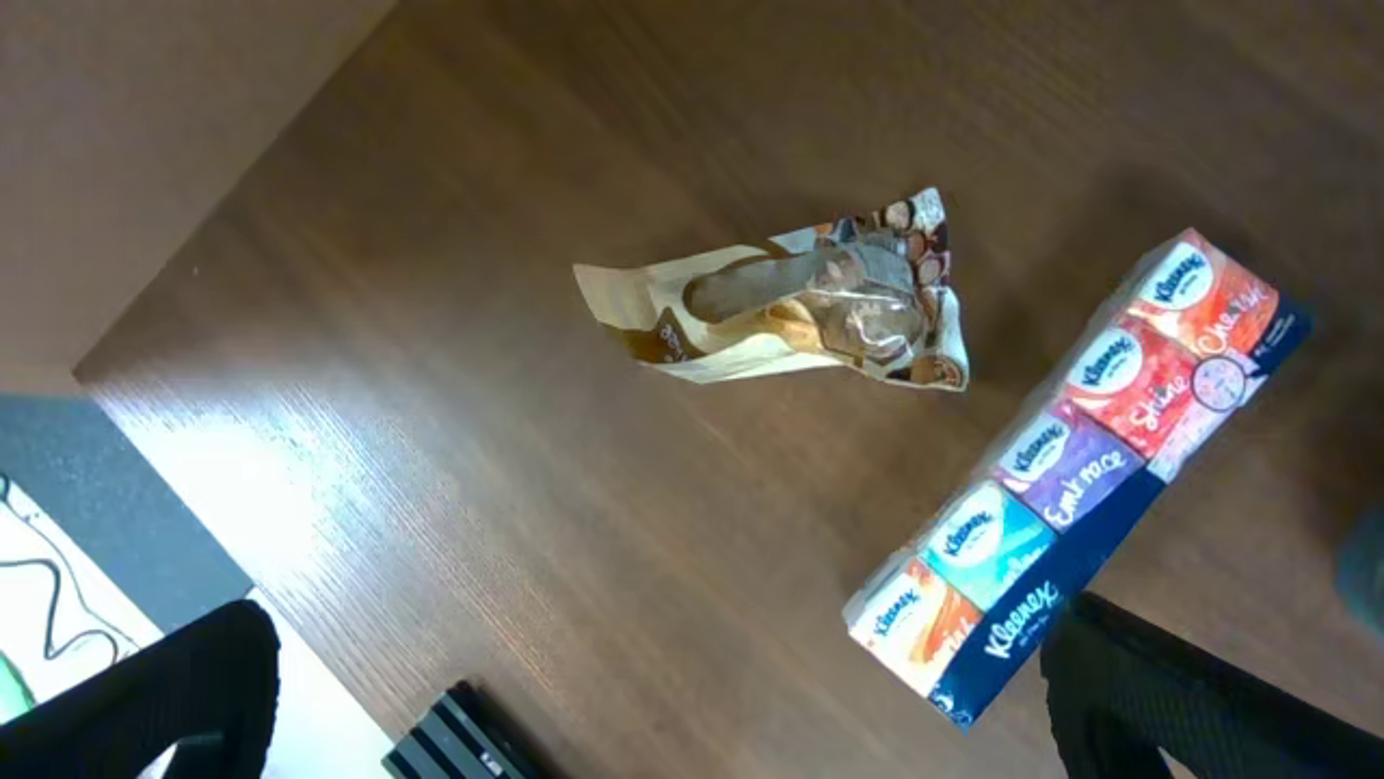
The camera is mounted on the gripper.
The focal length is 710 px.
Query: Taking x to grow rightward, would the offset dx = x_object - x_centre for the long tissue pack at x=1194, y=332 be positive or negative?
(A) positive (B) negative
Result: A
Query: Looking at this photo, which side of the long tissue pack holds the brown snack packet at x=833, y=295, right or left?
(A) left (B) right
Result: A
